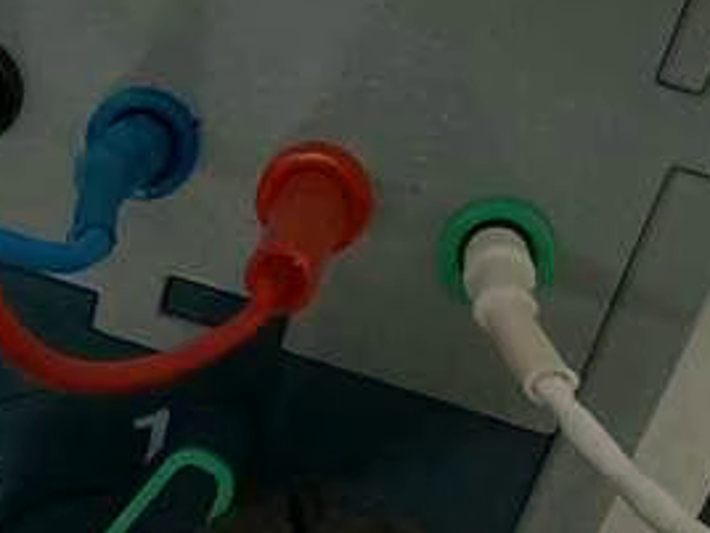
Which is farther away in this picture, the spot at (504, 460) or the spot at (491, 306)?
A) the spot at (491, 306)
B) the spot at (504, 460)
B
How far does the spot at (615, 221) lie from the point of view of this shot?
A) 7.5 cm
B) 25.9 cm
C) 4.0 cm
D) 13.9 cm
D
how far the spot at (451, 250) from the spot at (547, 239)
1.1 cm.
